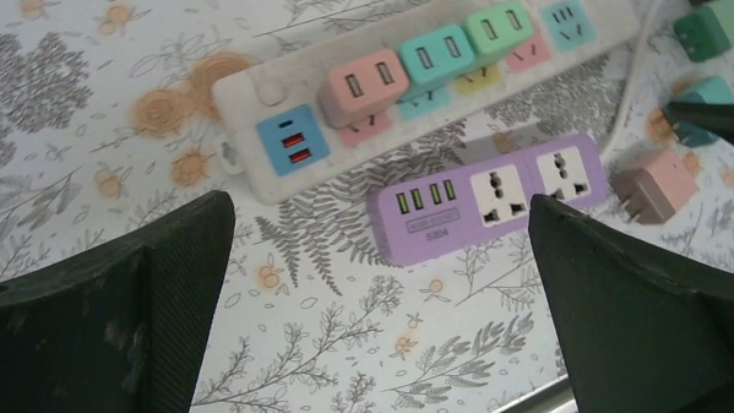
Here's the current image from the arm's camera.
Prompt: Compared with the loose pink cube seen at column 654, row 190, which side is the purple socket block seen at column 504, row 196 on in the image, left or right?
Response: left

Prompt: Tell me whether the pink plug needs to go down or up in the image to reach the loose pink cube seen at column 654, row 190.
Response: down

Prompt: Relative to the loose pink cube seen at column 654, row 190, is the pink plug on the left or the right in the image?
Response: left

